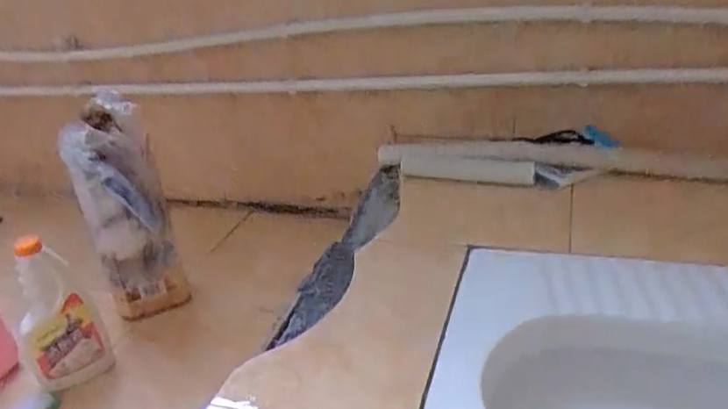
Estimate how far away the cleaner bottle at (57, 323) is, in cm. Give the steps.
Edges: (19, 238), (82, 383)
Real size ≈ 21.3 cm
Size in the image = √((82 - 19)² + (383 - 238)²) = 158 px
Focal length ≈ 600 px
Depth = focal length · real size / size in the image = 600 · 21.3 / 158 = 80.9 cm
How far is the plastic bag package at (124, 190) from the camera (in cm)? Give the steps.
Edges: (93, 94), (165, 311)
Real size ≈ 35.7 cm
Size in the image = √((165 - 93)² + (311 - 94)²) = 229 px
Depth = focal length · real size / size in the image = 600 · 35.7 / 229 = 93.5 cm
